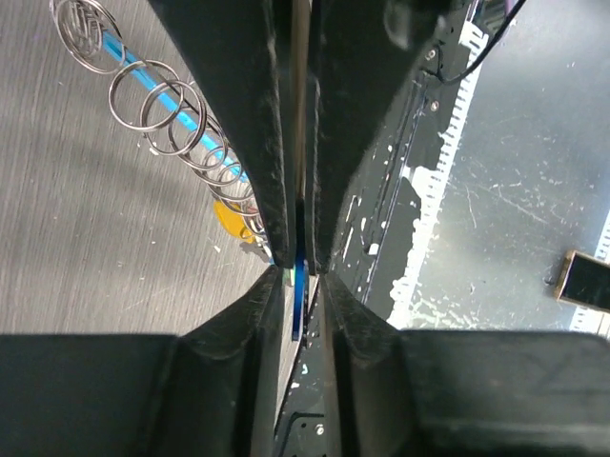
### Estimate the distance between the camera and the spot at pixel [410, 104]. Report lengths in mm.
414 millimetres

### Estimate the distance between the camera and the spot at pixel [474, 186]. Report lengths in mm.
470 millimetres

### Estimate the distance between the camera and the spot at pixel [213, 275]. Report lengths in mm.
364 millimetres

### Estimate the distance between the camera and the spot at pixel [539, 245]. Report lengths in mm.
537 millimetres

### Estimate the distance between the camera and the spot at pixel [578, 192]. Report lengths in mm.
550 millimetres

